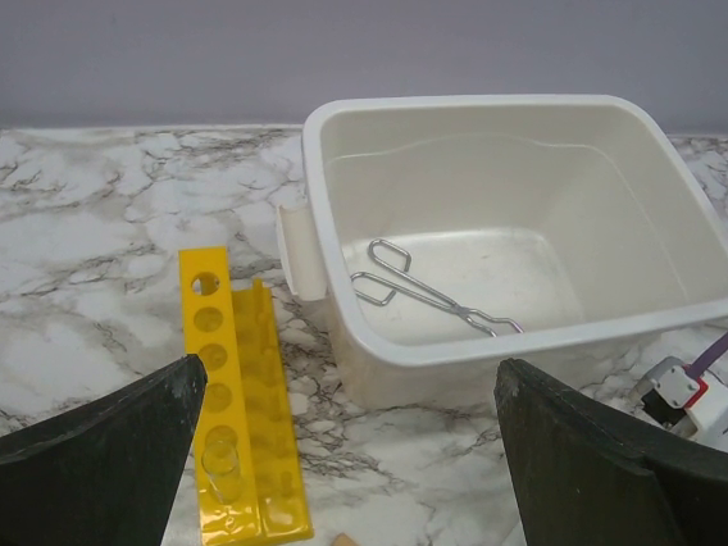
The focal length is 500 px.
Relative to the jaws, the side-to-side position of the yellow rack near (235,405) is 9cm left.
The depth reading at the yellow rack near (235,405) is 36cm.
